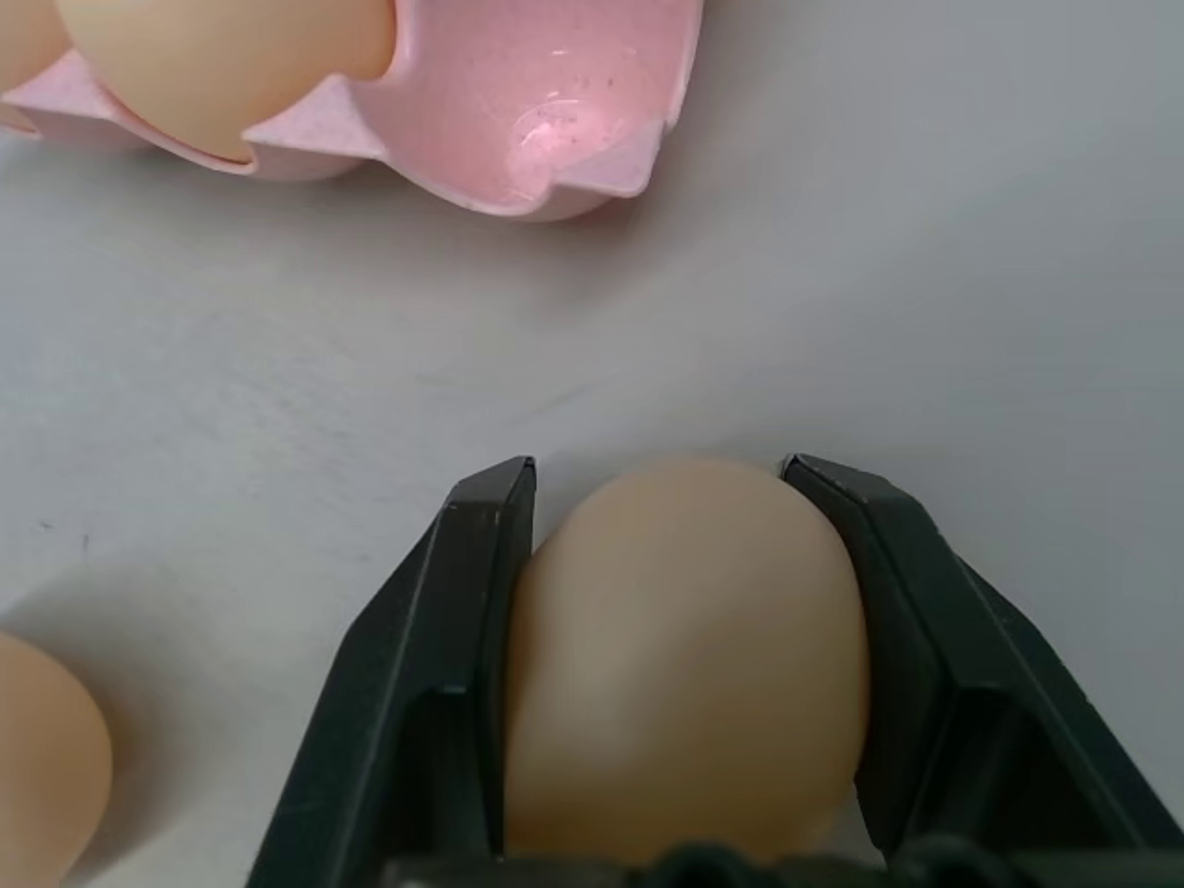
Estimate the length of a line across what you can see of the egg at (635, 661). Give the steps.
Physical size: about 3.5 cm
Edge pixels: (509, 661), (866, 661)
Size in the image = 866 - 509 = 357 px
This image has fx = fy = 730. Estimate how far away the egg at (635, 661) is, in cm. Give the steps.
Depth = focal length * physical size / size in the image = 730 * 3.5 / 357 = 7.2 cm
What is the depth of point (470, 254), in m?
0.121
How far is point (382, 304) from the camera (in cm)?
12.1
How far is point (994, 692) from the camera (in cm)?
6.2
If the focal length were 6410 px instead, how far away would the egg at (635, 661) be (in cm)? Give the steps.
Depth = focal length * physical size / size in the image = 6410 * 3.5 / 357 = 62.8 cm
